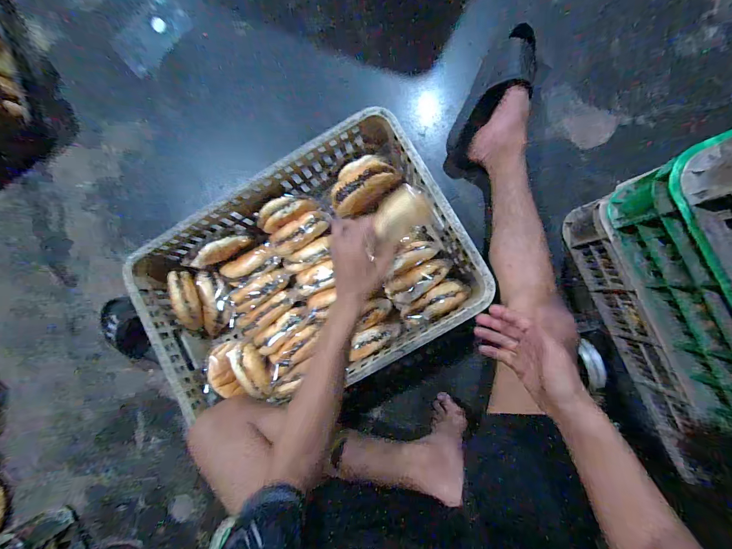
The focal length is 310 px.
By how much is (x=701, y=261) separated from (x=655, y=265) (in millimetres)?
82

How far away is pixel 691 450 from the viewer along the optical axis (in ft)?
1.775

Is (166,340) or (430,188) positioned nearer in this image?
(430,188)

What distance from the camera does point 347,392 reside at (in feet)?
1.741

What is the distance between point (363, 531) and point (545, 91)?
2.907ft

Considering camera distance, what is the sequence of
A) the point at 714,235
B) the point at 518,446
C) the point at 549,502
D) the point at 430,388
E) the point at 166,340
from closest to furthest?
the point at 714,235, the point at 549,502, the point at 518,446, the point at 430,388, the point at 166,340

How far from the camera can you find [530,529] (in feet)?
1.340

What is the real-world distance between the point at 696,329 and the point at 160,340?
2.977 ft

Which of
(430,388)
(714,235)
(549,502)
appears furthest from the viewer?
(430,388)

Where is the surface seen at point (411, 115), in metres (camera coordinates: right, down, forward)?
(0.112, -0.391, 0.770)

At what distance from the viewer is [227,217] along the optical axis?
67.4 centimetres

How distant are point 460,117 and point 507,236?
0.945ft

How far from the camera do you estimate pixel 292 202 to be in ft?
2.168

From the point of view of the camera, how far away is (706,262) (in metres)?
0.380

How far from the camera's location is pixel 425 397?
0.533 metres

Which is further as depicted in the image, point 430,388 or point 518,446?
point 430,388

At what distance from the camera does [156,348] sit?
0.621m

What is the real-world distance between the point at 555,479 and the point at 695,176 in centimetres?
41.3

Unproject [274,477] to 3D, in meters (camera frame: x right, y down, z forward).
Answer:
(-0.105, 0.232, 0.358)

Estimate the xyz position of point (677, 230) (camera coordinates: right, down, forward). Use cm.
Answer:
(40.0, -5.7, 40.1)

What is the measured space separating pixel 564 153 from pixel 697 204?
14.84 inches

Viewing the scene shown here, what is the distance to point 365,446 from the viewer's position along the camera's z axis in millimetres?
508

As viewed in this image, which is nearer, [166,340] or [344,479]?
[344,479]
